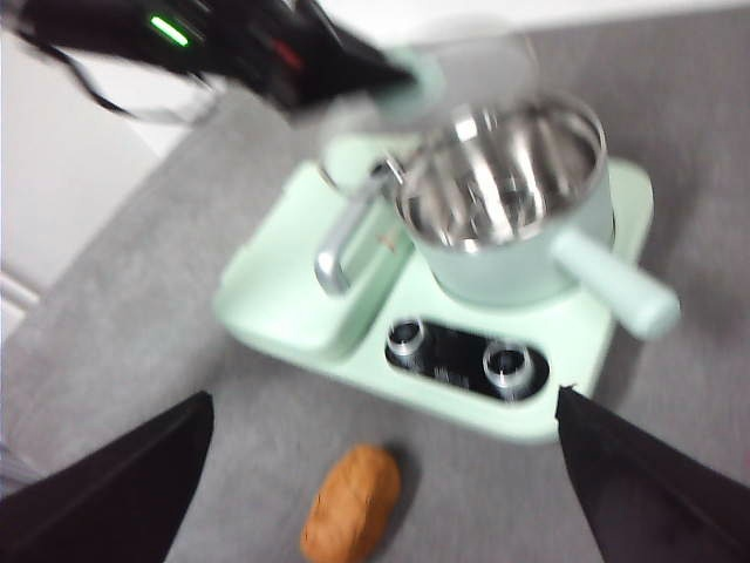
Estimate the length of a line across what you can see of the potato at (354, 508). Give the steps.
True span ≈ 5.8 cm
Opposite edges: (317, 493), (387, 521)
Apparent span = √((387 - 317)² + (521 - 493)²) = 75 px
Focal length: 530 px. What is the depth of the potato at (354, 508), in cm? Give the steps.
Depth = focal length × true span / apparent span = 530 × 5.8 / 75 = 41.0 cm
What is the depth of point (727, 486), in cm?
8.0
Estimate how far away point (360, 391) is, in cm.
49.2
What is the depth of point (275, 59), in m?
0.297
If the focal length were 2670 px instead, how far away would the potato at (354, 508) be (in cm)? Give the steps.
Depth = focal length × true span / apparent span = 2670 × 5.8 / 75 = 206.5 cm
